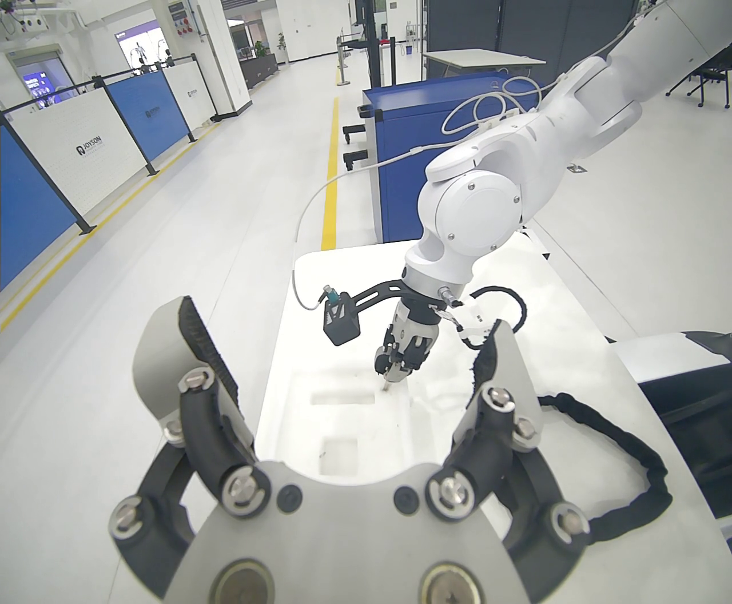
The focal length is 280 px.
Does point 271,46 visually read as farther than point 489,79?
Yes

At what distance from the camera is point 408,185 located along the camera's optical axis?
1.151m

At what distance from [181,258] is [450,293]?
2.241 meters

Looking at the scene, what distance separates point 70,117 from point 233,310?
10.459 ft

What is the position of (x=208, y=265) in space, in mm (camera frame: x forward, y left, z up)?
(1900, 997, 292)

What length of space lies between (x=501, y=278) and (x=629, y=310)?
1.139 metres

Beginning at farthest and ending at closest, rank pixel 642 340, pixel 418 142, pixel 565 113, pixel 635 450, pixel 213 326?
pixel 213 326 → pixel 418 142 → pixel 642 340 → pixel 635 450 → pixel 565 113

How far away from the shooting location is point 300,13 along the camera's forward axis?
211.64 inches

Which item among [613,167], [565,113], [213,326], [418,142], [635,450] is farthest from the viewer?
[613,167]

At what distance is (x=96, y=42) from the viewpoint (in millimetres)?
3978

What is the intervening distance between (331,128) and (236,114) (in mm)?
2825

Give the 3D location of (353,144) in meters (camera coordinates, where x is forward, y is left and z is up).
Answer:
(3.092, -0.031, 1.853)

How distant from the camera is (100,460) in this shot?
3.439 ft

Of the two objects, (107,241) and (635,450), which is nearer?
(635,450)

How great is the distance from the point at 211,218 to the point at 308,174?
1032mm

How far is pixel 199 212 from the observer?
252.9 centimetres

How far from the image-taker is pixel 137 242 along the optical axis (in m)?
2.333

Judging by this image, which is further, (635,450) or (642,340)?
(642,340)

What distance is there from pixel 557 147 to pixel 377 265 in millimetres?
468

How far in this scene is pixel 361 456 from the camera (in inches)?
14.10

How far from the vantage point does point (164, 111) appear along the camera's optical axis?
3.909 m

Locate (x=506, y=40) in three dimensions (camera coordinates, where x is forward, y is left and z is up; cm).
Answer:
(305.8, -190.8, 323.8)

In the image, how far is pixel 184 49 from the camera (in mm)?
4462
